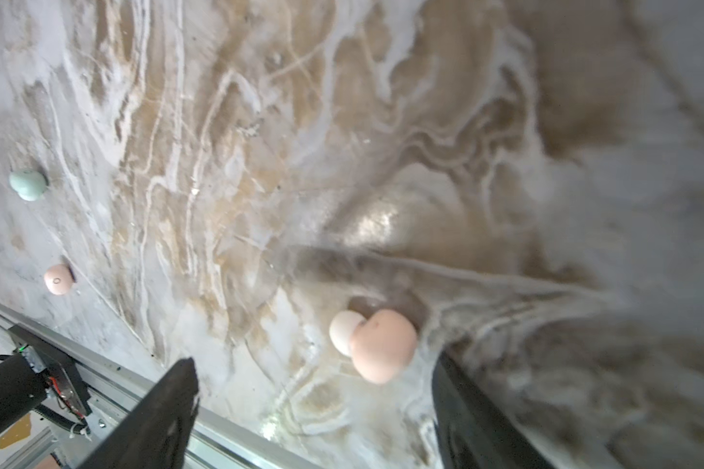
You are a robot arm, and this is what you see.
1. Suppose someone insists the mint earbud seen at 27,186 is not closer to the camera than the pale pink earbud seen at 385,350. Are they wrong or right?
Right.
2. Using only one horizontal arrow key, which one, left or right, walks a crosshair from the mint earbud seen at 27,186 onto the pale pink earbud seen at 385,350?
Right.
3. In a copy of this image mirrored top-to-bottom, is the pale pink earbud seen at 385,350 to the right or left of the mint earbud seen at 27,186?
Right.
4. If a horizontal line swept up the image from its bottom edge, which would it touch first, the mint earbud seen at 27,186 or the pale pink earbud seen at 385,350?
The pale pink earbud.
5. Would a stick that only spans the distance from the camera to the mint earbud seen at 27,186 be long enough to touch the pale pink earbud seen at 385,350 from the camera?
Yes.
